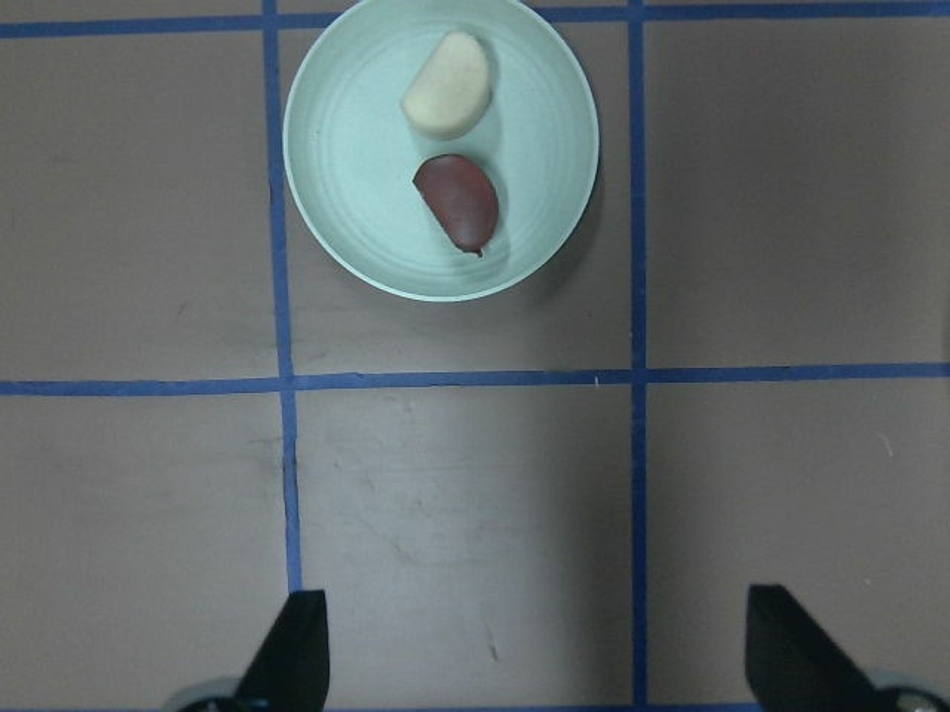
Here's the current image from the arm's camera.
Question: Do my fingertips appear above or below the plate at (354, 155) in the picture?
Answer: below

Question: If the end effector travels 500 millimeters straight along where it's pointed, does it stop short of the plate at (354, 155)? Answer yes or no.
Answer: no

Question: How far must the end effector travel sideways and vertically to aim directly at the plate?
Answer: left by 96 millimeters and up by 161 millimeters

